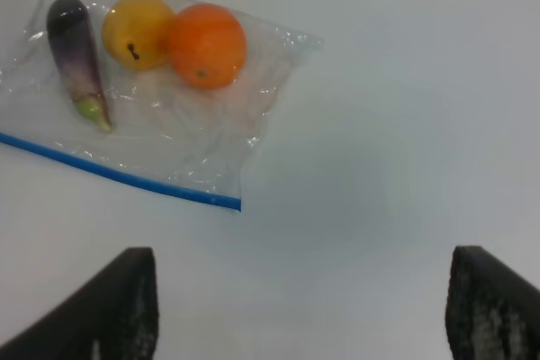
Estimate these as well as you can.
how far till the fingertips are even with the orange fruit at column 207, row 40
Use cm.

39.1

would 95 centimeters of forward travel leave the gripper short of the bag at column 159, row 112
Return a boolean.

False

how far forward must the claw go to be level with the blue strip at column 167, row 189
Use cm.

31.4

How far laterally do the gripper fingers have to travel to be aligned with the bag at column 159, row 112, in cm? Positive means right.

-10.9

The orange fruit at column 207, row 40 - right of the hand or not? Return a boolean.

False

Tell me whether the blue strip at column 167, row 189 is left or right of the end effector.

left

